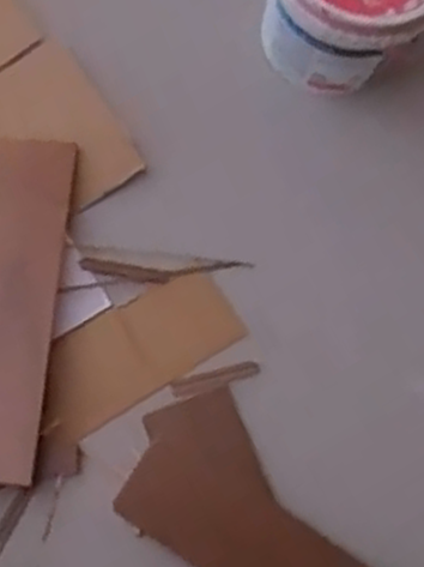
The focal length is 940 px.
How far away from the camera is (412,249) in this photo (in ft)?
5.614

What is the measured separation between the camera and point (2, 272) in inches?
52.93

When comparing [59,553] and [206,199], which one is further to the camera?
[206,199]

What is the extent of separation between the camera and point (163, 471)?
1.328m

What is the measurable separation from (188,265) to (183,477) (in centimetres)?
30.2

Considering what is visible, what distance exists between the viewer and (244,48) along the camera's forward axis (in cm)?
149.8

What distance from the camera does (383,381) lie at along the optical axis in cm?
169.1

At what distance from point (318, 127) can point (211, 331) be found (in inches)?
16.94

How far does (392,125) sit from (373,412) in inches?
19.35

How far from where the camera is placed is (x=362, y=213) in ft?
5.476

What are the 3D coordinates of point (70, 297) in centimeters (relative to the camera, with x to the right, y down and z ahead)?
(-20.6, 2.1, 136.1)

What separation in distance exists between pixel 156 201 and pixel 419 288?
52.8 cm

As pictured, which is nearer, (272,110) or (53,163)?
(53,163)

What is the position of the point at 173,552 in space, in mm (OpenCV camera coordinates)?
(-55, 360, 1315)

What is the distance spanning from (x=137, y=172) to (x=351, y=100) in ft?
1.285

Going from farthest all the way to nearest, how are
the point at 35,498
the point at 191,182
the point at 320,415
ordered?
the point at 320,415, the point at 191,182, the point at 35,498

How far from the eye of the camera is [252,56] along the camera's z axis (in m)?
1.488

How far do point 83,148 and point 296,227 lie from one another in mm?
408

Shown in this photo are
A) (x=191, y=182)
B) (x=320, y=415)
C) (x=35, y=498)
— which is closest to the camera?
(x=35, y=498)

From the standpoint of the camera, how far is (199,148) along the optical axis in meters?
1.476

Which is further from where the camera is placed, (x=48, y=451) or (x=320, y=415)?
(x=320, y=415)

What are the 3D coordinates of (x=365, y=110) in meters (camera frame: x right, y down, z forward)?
(0.257, -0.290, 1.596)

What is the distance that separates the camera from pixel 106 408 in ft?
4.375
